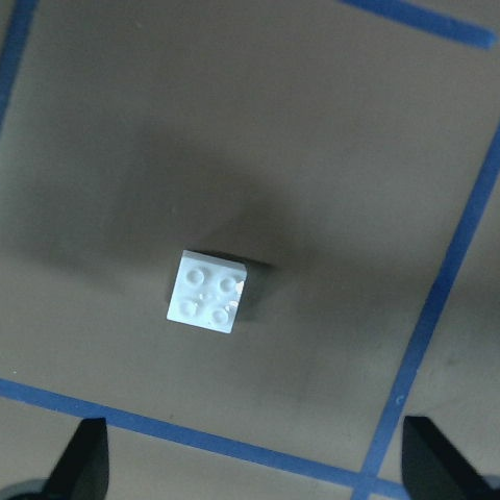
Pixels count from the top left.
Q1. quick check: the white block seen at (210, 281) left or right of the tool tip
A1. left

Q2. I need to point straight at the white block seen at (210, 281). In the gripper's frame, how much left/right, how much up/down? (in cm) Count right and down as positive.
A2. [-1.7, -3.5]

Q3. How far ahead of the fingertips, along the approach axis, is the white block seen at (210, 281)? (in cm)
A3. 7.7

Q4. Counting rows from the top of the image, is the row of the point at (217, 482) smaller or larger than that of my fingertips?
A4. larger

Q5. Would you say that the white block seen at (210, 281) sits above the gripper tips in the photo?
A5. yes

